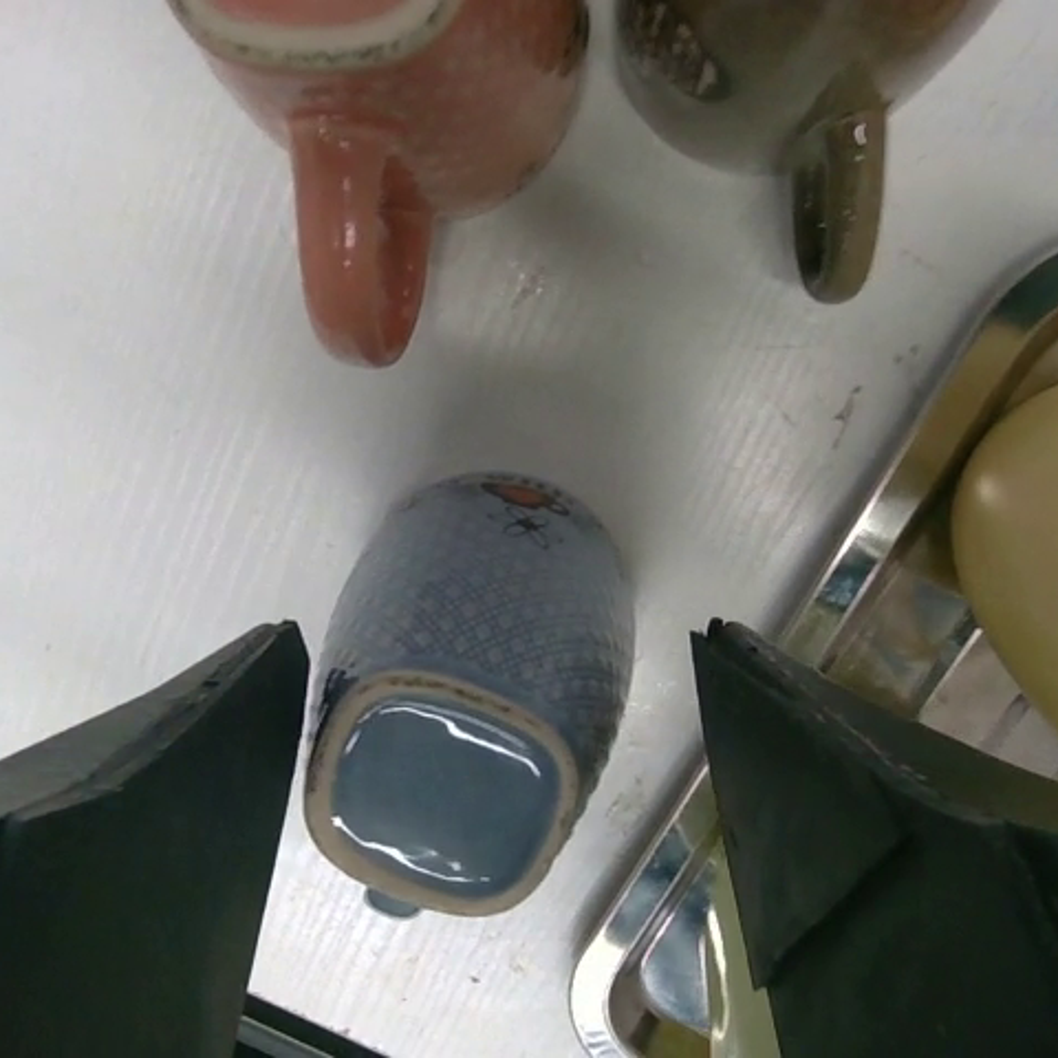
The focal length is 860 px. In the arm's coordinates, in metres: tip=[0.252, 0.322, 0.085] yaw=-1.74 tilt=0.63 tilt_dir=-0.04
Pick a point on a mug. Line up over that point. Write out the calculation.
Mug: pixel (413, 111)
Where the gripper would land: (499, 642)
Gap right in the picture ≈ -0.011 m
Gap up in the picture ≈ 0.083 m
Picture right, in the arm's axes = (cos(yaw), sin(yaw)) = (cos(-1.74), sin(-1.74)) = (-0.168, -0.986)
Picture up, in the arm's axes = (-sin(yaw), cos(yaw)) = (0.986, -0.168)
Move = gap right × picture right + gap up × picture up = -0.011 × (-0.168, -0.986) + 0.083 × (0.986, -0.168) = (0.084, -0.003) m
Goal = tip + move = (0.252, 0.322) + (0.084, -0.003) = (0.336, 0.319) m
Length of the move = √(0.084² + (-0.003)²) = 0.084 m
Already lined up (within 0.02 m)? 0.084 ≥ 0.02, so no
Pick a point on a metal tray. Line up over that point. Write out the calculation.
Metal tray: pixel (884, 622)
Where the gripper would land: (499, 642)
Gap right in the picture ≈ 0.087 m
Gap up in the picture ≈ -0.017 m, after correcting for the viewing angle (in raw pixels, the point is above the landing spot)
Picture right, in the arm's axes = (cos(yaw), sin(yaw)) = (cos(-1.74), sin(-1.74)) = (-0.168, -0.986)
Picture up, in the arm's axes = (-sin(yaw), cos(yaw)) = (0.986, -0.168)
Move = gap right × picture right + gap up × picture up = 0.087 × (-0.168, -0.986) + (-0.017) × (0.986, -0.168) = (-0.031, -0.083) m
Goal = tip + move = (0.252, 0.322) + (-0.031, -0.083) = (0.221, 0.239) m
Length of the move = √((-0.031)² + (-0.083)²) = 0.089 m
Already lined up (within 0.02 m)? 0.089 ≥ 0.02, so no
